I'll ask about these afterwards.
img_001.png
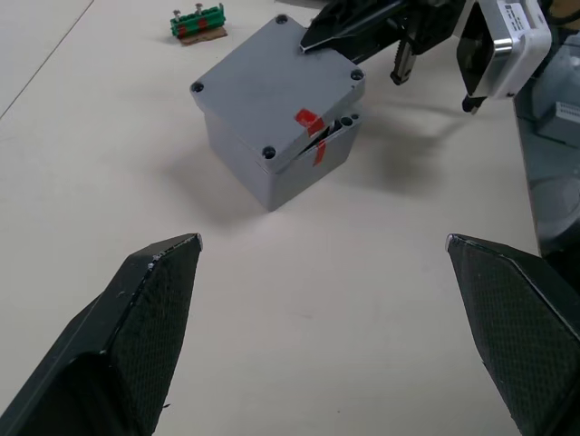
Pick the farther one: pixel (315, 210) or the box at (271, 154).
Pixel (315, 210).
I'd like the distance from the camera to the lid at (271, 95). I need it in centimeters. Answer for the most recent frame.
Approximately 19.1 cm.
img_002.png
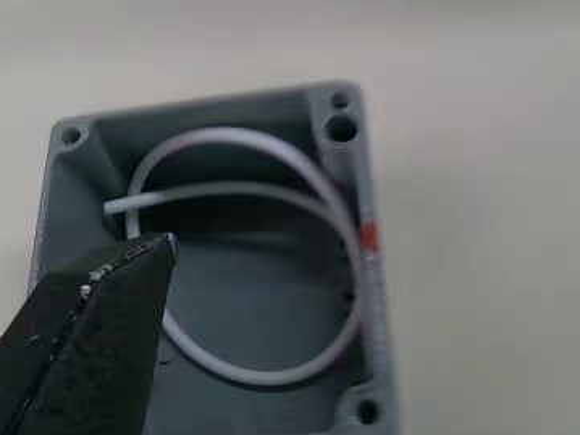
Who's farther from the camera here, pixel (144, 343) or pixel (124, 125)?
Pixel (124, 125).
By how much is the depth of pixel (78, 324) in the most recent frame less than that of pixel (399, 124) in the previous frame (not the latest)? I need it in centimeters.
20.8 cm.
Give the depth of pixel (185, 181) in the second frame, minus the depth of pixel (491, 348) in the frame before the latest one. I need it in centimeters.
9.2 cm.
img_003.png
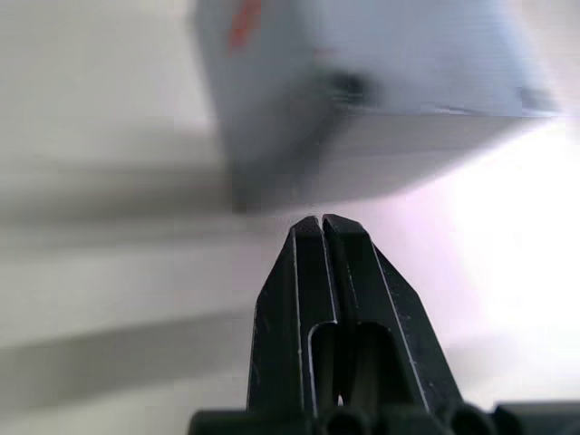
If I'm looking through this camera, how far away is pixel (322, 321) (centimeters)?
Approximately 6.1 cm.
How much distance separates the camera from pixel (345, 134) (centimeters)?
Approximately 7.4 cm.
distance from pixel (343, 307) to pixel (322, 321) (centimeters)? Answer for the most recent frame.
Approximately 0.6 cm.
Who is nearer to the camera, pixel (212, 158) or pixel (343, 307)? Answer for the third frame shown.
Pixel (343, 307).
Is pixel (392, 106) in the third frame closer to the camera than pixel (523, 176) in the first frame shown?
Yes.
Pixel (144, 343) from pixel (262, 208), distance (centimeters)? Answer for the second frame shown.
Approximately 9.1 cm.
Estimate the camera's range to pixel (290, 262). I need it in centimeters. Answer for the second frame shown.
Approximately 17.0 cm.
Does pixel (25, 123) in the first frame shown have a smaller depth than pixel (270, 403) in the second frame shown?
No.
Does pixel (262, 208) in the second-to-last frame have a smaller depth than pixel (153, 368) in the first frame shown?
No.
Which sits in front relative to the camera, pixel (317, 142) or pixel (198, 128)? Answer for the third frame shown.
Pixel (317, 142).
